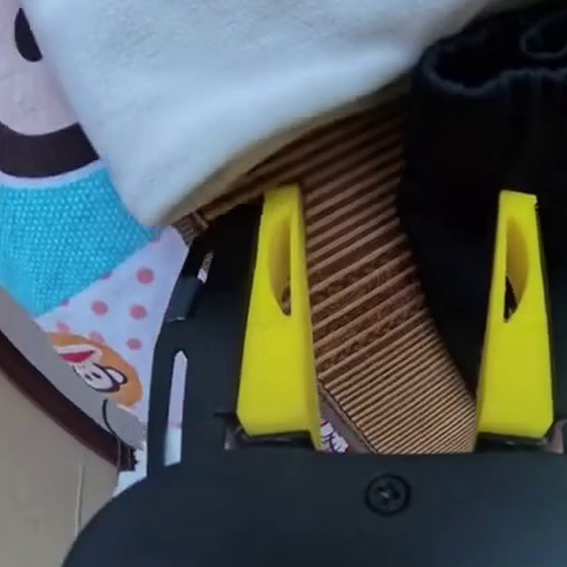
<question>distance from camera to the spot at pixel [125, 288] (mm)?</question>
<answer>182 mm</answer>
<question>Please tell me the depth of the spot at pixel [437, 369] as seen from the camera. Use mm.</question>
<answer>274 mm</answer>
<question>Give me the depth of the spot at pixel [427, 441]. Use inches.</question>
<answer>12.5 in</answer>
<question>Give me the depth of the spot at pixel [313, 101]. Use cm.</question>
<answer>10.1 cm</answer>
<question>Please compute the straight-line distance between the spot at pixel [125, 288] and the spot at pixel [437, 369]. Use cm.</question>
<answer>21.7 cm</answer>
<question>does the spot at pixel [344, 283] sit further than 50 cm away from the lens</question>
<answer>no</answer>
